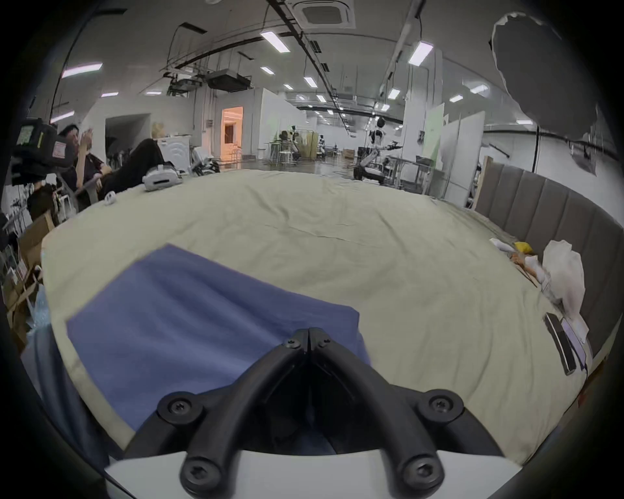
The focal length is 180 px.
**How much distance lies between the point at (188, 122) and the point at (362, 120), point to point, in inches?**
260.4 in

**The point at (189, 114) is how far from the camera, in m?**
4.753 m

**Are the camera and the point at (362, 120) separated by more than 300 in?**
no

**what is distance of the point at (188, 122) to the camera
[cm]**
491.7 cm

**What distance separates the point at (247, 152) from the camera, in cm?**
604.9 cm

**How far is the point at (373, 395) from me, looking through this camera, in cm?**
4.8 cm

